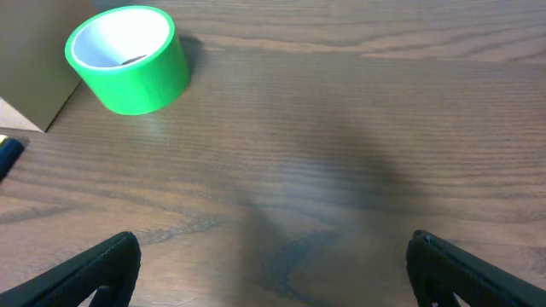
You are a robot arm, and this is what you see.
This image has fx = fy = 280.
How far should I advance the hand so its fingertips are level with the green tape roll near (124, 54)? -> Around 21.2 cm to go.
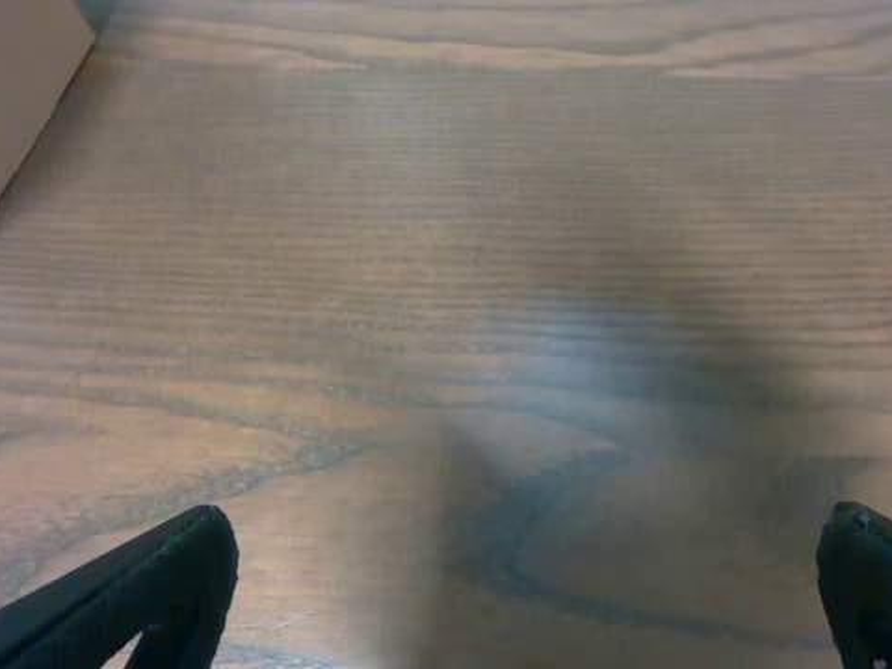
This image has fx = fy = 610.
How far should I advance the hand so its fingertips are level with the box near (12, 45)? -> Around 19.8 cm to go.
